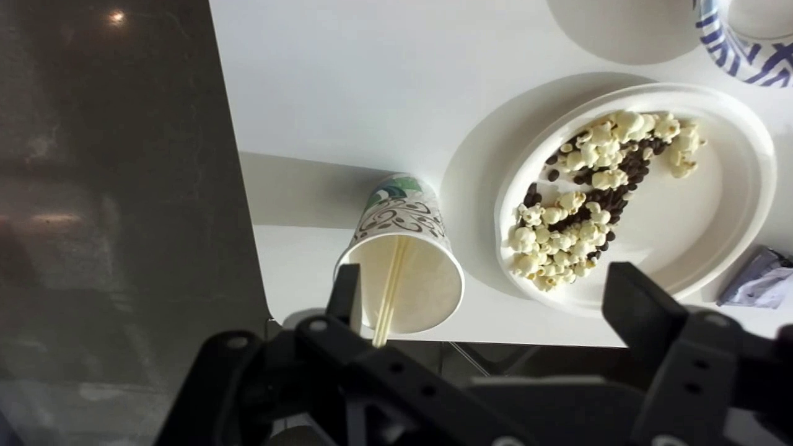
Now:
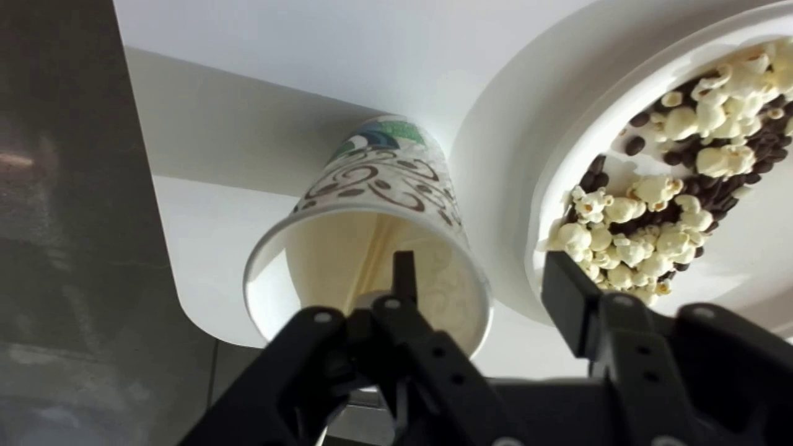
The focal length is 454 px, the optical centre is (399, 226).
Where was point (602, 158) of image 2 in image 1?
[534, 185]
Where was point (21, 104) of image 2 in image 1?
[86, 172]
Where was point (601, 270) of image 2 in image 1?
[548, 255]
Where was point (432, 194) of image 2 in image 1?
[426, 222]
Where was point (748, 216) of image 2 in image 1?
[641, 210]
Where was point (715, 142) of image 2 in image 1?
[600, 168]
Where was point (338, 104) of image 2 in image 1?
[367, 170]
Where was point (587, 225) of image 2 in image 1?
[533, 227]
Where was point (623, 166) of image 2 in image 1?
[549, 188]
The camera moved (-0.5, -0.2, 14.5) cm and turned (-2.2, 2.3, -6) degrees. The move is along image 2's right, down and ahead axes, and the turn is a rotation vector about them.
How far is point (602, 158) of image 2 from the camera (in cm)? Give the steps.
Same point in image 1: (534, 185)
Lens distortion: small
With the camera's turn undone = (534, 185) rotated by (2.2, -2.3, 6) degrees = (519, 181)
Disparity in x = 519 - 602 = -83 px
Pixels from centre = 519 - 399 = 120 px
Depth = (focal length · move right - pixels from centre · move ahead) / disparity = (454 · (-0.5) - 120 · 14.5) / (-83) = (-227 - 1740) / (-83) = -1967 / (-83) = 23.7 cm
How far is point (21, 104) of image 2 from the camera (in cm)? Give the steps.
Same point in image 1: (86, 172)
Lens distortion: small
With the camera's turn undone = (86, 172) rotated by (2.2, -2.3, 6) degrees = (65, 118)
Disparity in x = 65 - 21 = 44 px
Pixels from centre = 65 - 399 = -334 px
Depth = (focal length · move right - pixels from centre · move ahead) / disparity = (454 · (-0.5) - (-334) · 14.5) / 44 = (-227 - (-4843)) / 44 = 4616 / 44 = 104.9 cm
